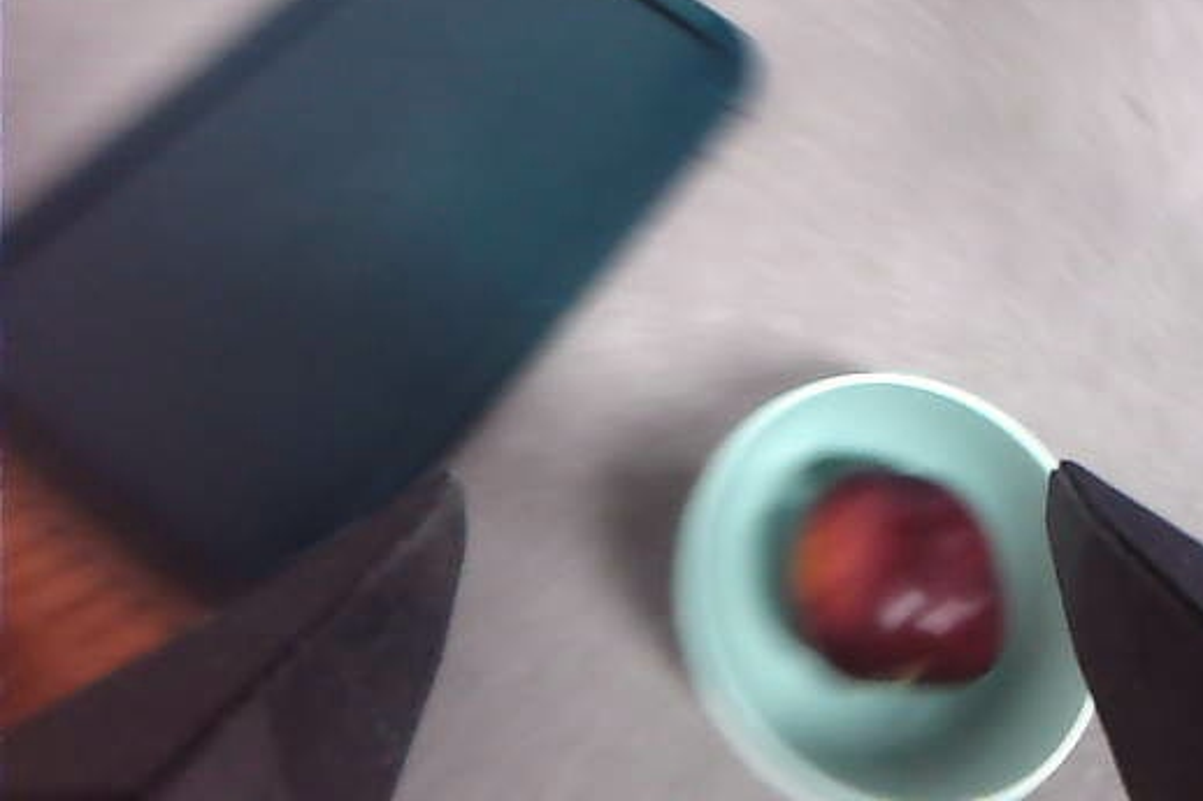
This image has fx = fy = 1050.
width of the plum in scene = 62 millimetres.
